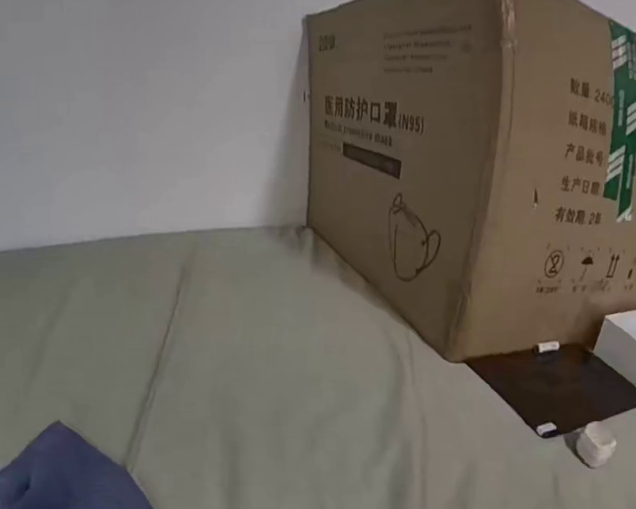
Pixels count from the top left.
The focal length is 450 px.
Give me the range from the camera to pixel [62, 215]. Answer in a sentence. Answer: Pixel [62, 215] lies at roughly 879 mm from the camera.
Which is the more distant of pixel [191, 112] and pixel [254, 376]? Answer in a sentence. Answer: Of pixel [191, 112] and pixel [254, 376], the one sitting further away is pixel [191, 112].
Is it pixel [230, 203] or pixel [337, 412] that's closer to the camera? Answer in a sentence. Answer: Depth-wise, of pixel [230, 203] and pixel [337, 412], the nearer is pixel [337, 412].
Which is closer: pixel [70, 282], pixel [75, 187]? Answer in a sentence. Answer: Of pixel [70, 282] and pixel [75, 187], the shallower in depth is pixel [70, 282].
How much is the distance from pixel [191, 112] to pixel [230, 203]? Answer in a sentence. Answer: The vector from pixel [191, 112] to pixel [230, 203] has a length of 226 mm.
